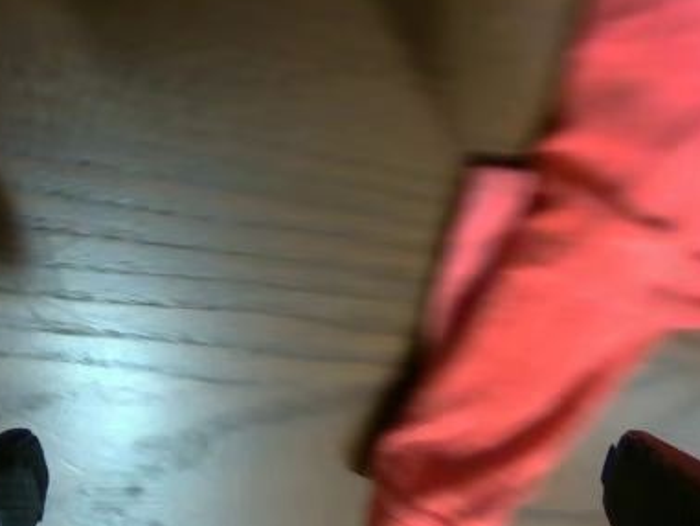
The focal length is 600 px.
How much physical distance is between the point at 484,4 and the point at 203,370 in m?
0.11

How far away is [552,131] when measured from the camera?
15.7 cm

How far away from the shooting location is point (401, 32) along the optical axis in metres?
0.13

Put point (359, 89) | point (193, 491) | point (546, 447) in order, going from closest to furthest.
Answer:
1. point (359, 89)
2. point (193, 491)
3. point (546, 447)

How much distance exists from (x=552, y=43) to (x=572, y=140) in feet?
0.08

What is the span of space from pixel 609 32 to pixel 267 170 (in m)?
0.09

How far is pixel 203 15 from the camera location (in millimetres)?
110

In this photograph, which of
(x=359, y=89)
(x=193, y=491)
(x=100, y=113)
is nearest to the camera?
(x=100, y=113)

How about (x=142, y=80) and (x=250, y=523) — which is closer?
(x=142, y=80)

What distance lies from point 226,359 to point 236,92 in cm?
6.4

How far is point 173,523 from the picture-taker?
0.16 m

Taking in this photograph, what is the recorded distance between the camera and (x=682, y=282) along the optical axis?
0.658 feet

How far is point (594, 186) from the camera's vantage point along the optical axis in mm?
161

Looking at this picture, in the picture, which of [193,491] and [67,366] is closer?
[67,366]

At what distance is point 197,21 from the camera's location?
4.33 inches

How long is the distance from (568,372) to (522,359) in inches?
0.79

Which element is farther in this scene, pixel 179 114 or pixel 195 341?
pixel 195 341

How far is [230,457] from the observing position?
15.9 centimetres

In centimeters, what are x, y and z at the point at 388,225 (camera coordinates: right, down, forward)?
(0.9, -0.9, 14.9)

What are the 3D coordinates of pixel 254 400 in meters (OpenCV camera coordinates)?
(-0.025, 0.035, 0.154)

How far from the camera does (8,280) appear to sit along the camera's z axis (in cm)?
11.4

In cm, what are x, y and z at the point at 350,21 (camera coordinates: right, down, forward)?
(0.0, -5.0, 12.3)

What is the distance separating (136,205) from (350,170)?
48mm
